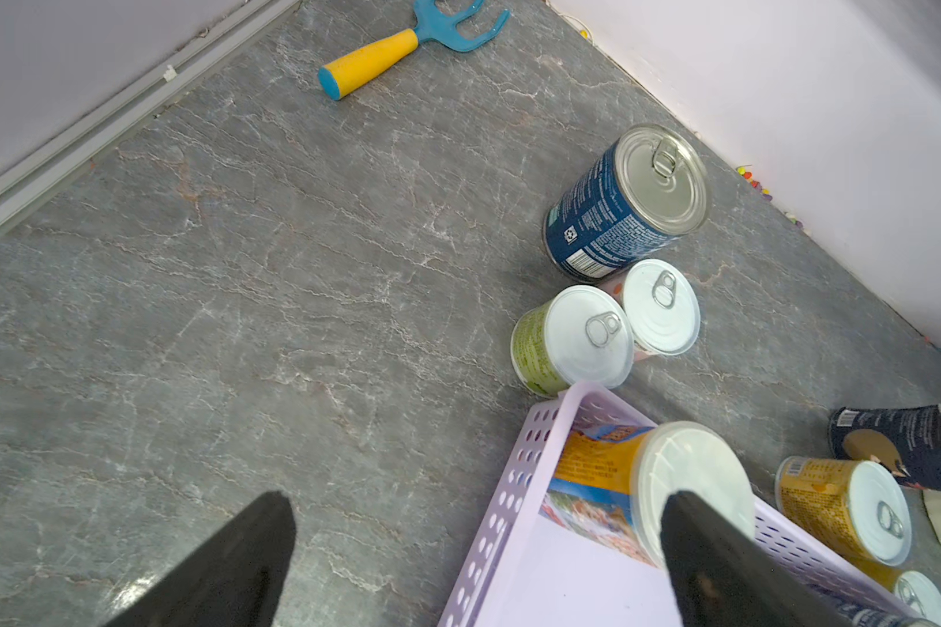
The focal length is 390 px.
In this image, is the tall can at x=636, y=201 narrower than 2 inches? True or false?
false
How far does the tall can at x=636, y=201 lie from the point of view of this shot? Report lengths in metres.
~0.270 metres
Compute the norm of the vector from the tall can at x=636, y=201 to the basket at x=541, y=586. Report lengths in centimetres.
~27.0 centimetres
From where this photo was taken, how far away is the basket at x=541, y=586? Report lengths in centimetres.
~28.7 centimetres
